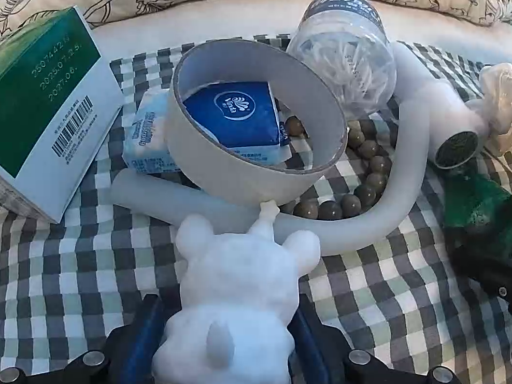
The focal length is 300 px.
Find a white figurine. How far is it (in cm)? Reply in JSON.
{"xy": [229, 345], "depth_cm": 7.5}
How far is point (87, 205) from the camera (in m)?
0.14
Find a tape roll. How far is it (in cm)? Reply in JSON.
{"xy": [221, 172], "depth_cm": 10.6}
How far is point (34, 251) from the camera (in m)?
0.13
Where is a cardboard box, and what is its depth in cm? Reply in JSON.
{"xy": [20, 129], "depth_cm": 9.8}
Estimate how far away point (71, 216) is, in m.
0.14
